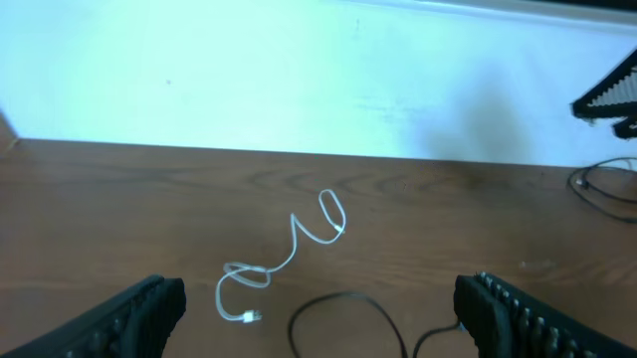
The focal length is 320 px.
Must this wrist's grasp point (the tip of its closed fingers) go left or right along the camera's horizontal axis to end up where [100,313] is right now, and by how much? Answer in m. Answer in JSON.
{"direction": "left", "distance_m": 0.045}

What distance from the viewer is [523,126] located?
794mm

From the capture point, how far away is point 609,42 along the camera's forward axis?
0.655 m

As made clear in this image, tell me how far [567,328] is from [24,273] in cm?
68.9

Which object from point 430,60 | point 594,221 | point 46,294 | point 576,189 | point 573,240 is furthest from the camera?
point 576,189

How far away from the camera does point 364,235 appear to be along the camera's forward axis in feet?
2.109

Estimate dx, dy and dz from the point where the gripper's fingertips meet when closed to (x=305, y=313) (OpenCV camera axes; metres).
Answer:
(-0.025, 0.182, 0.421)

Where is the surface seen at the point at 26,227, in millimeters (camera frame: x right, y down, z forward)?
(-517, 85, 561)

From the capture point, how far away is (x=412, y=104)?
72.4 cm

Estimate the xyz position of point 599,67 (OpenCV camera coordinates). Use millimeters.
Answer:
(603, -242, 692)

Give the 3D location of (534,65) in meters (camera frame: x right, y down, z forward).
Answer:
(0.454, -0.242, 0.679)

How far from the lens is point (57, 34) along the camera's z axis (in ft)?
1.859

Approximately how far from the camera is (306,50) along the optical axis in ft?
2.034

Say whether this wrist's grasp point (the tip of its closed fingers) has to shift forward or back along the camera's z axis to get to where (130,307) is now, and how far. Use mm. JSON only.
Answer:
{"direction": "back", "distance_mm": 21}

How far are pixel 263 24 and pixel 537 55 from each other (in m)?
0.560

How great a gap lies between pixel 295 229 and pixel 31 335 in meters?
0.416

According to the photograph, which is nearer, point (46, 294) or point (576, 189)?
point (46, 294)

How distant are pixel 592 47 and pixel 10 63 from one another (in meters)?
1.141

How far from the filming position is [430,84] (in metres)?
0.692

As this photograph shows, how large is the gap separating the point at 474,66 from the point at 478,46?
43 mm

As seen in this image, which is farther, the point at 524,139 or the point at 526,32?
the point at 524,139

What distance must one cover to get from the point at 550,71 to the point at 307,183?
582mm

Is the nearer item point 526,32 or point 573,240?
point 526,32

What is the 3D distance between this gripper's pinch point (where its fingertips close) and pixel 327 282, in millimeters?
486

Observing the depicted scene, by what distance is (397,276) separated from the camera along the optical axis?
584 millimetres

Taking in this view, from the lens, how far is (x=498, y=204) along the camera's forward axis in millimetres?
754

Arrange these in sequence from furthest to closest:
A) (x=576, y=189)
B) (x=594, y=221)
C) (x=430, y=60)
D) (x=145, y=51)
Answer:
(x=576, y=189), (x=594, y=221), (x=430, y=60), (x=145, y=51)
